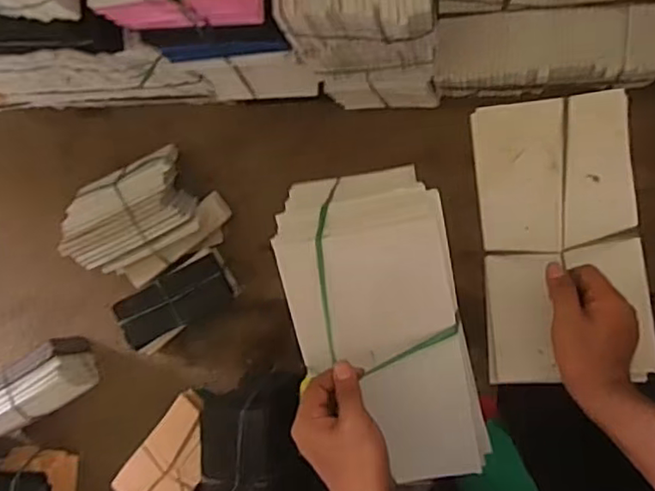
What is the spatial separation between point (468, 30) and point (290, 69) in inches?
14.74

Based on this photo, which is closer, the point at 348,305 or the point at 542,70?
the point at 348,305

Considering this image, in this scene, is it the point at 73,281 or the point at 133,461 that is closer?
the point at 133,461

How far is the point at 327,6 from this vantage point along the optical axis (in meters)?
0.962

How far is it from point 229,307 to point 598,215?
106.0 centimetres

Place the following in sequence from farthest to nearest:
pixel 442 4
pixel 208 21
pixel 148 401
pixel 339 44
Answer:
pixel 148 401
pixel 442 4
pixel 339 44
pixel 208 21

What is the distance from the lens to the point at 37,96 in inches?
58.92

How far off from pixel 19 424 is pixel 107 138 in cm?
70.9

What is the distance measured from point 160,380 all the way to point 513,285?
116.0 cm

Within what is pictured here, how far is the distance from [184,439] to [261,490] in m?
0.218

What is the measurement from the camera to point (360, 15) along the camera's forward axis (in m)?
0.961

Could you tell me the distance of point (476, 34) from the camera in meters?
1.268

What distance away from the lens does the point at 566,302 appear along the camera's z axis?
54.6 centimetres

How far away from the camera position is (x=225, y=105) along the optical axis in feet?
5.100

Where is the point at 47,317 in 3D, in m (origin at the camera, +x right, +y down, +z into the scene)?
(-0.713, 0.183, 1.644)

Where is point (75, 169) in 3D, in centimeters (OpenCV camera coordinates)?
(-63.5, -19.3, 162.3)

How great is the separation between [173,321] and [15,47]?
680 millimetres

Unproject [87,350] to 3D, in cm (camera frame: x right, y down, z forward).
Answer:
(-55.8, 24.6, 149.8)

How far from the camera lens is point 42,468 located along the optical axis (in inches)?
58.66

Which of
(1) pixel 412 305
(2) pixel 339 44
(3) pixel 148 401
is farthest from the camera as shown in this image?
(3) pixel 148 401

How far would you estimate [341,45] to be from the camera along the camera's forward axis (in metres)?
1.144

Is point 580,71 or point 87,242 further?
point 87,242

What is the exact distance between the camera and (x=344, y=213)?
1.960 ft
